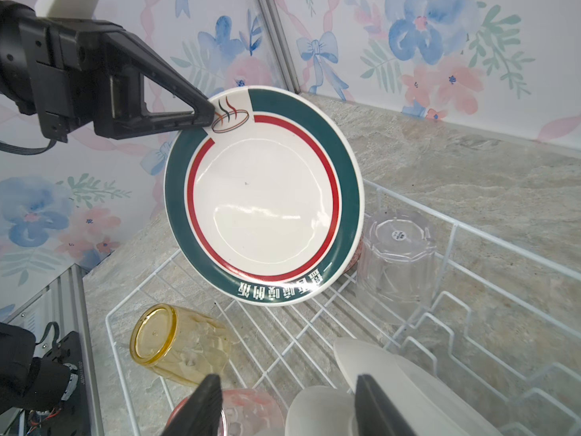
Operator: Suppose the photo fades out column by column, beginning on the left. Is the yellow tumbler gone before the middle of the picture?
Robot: Yes.
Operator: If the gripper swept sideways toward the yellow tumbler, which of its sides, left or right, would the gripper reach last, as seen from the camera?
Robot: Left.
